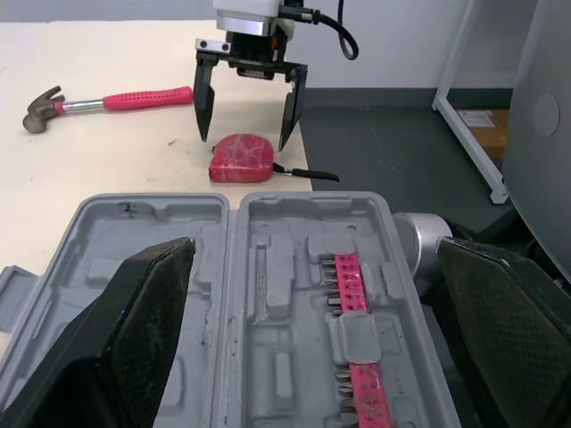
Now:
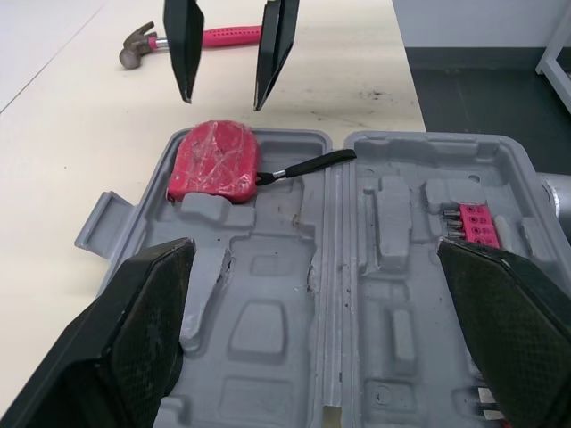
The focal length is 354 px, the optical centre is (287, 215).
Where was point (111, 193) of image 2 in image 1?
[14, 267]
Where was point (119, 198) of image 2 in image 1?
[22, 271]
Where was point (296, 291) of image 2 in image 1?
[195, 344]
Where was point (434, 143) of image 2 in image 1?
[316, 200]
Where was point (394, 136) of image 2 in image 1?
[283, 196]
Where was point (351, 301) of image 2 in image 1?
[238, 351]
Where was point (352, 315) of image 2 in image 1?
[240, 362]
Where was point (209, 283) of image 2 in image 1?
hidden
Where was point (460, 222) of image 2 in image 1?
[334, 270]
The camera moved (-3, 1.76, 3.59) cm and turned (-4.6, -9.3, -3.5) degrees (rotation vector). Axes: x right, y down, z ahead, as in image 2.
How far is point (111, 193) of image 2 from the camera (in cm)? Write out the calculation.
Match in image 1: (14, 267)
Lens distortion: small
Corrected for the turn = (14, 267) rotated by (4.6, 9.3, 3.5) degrees = (96, 221)
Shift in y = 221 - 193 = 28 px
Pixels from centre = 221 - 215 = 6 px
Depth = (focal length * move down - pixels from centre * move ahead) / shift = (354 * 1.76 - 6 * 3.59) / 28 = (623.04 - 21.54) / 28 = 601.5 / 28 = 21.5 cm
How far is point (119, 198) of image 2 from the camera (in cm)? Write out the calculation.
Match in image 1: (22, 271)
Lens distortion: small
Corrected for the turn = (22, 271) rotated by (4.6, 9.3, 3.5) degrees = (102, 225)
Shift in y = 225 - 198 = 27 px
Pixels from centre = 225 - 215 = 10 px
Depth = (focal length * move down - pixels from centre * move ahead) / shift = (354 * 1.76 - 10 * 3.59) / 27 = (623.04 - 35.9) / 27 = 587.14 / 27 = 21.7 cm
